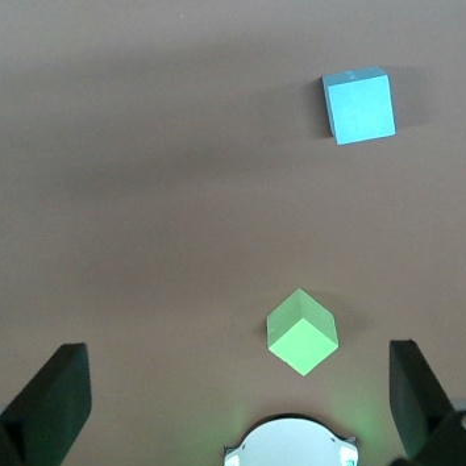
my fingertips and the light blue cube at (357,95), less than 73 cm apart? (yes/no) Yes
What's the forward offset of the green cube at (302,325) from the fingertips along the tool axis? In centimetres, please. 39.9
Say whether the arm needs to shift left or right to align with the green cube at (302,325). right
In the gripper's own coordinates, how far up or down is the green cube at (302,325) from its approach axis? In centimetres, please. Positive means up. -17.7
